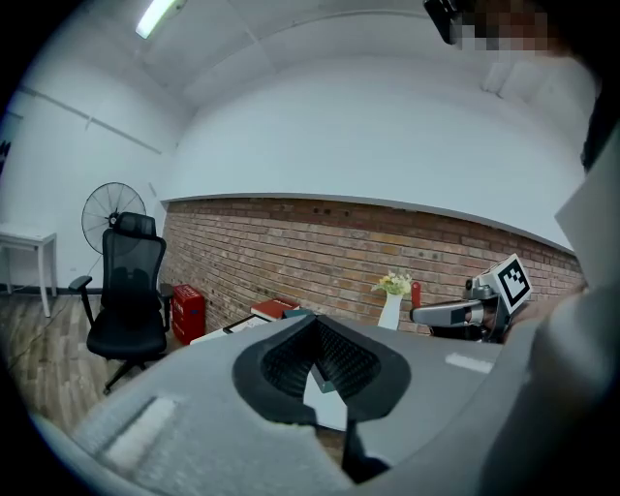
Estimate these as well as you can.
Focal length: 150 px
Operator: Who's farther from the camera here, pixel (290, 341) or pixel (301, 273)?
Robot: Pixel (301, 273)
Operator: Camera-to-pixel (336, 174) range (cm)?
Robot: 73.7 cm
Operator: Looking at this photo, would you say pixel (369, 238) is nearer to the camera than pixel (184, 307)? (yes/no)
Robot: Yes
